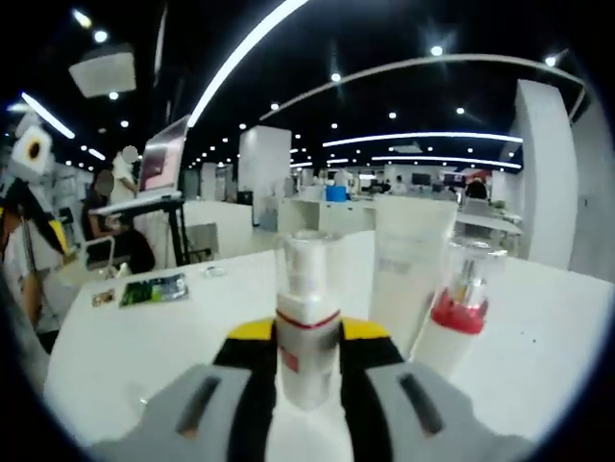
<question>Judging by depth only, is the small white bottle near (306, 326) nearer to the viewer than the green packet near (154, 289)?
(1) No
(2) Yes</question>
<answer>2</answer>
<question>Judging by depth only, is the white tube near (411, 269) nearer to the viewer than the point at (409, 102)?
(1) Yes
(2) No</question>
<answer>1</answer>
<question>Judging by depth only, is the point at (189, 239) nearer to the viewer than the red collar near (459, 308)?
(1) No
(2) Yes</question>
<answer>1</answer>
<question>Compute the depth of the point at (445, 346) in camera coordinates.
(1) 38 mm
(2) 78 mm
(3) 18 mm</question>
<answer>2</answer>
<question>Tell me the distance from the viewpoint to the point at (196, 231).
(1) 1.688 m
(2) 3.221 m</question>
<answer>1</answer>
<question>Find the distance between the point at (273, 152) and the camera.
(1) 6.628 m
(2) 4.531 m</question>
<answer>2</answer>
